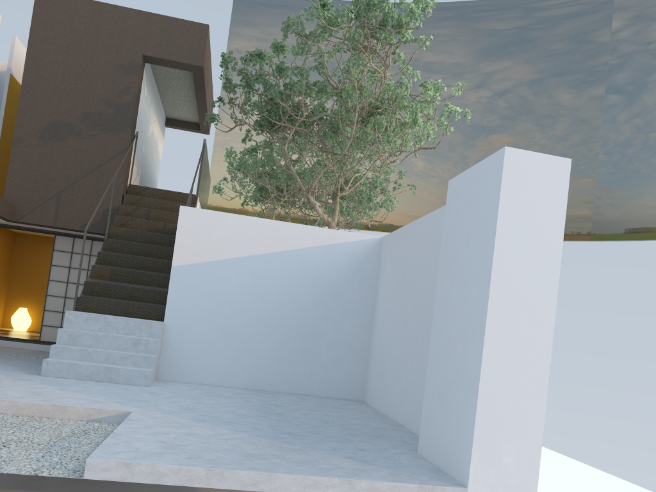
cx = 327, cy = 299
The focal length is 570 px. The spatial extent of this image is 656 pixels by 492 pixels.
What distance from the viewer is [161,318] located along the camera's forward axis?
737 cm

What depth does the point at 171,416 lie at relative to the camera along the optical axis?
15.8 feet

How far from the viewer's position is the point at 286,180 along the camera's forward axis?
419 inches

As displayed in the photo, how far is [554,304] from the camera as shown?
377 cm

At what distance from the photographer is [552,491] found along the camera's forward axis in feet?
23.1

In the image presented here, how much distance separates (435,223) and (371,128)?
14.5 ft

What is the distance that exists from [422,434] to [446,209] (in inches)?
72.1

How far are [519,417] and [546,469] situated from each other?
17.4 ft

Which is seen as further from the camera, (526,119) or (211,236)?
(526,119)

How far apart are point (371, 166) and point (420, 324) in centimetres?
399

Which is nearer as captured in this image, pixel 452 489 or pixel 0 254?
pixel 452 489

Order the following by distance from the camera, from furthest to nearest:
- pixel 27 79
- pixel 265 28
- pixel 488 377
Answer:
1. pixel 265 28
2. pixel 27 79
3. pixel 488 377

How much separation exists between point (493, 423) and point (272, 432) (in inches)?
72.6

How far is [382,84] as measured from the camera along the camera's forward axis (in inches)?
340

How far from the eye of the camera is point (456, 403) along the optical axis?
397cm

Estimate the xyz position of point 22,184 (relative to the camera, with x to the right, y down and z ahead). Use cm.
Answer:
(-483, -182, 895)

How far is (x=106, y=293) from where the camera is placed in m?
7.49

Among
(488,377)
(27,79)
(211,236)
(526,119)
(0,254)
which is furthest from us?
(526,119)

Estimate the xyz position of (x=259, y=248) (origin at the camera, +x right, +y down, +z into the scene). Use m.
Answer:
(-0.91, -0.67, 7.45)

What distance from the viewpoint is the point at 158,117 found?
1175 centimetres

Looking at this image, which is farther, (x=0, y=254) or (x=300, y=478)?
(x=0, y=254)

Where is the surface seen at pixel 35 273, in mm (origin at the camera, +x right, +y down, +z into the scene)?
(-6296, -551, 12177)

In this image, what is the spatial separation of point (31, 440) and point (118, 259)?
14.7 feet
